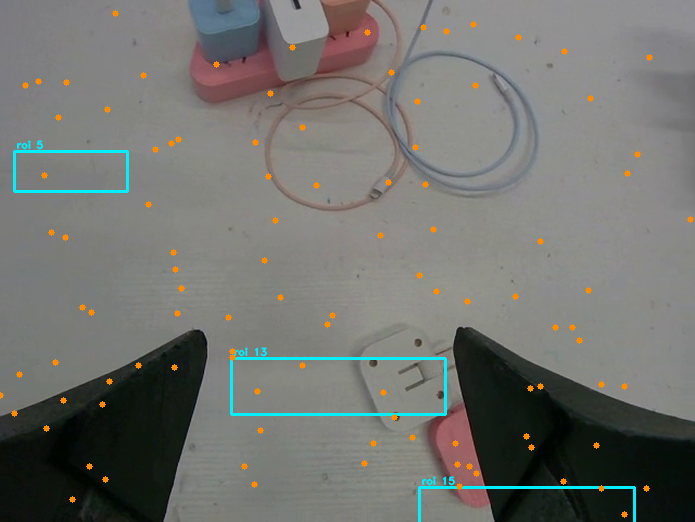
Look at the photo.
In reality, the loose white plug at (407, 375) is 5.5 centimeters wide.
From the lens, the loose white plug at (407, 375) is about 29.8 centimeters away.
